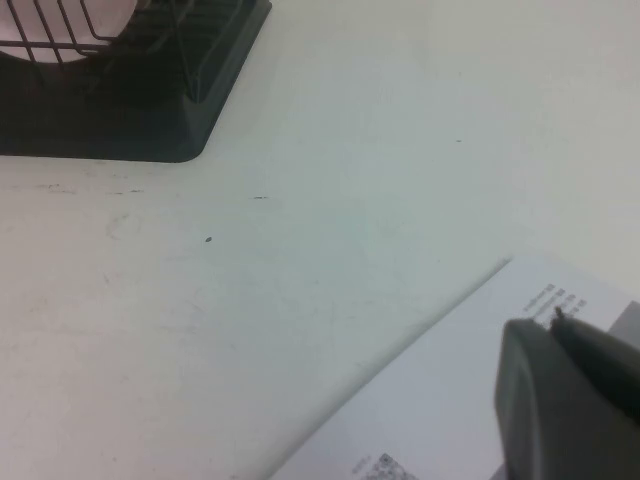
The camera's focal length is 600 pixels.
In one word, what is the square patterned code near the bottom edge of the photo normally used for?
Scanning
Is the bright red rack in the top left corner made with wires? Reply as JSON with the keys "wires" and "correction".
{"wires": true, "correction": "The rack is black, not bright red."}
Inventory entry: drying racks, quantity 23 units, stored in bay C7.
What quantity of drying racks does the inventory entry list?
23 units
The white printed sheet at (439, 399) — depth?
0.249 meters.
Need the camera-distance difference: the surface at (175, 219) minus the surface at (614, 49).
-0.131 meters.
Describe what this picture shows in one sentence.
A pale, lightly marked surface holds a black wire rack at the top left and a white printed sheet at the lower right, with a dark gripper finger reaching over the sheet.
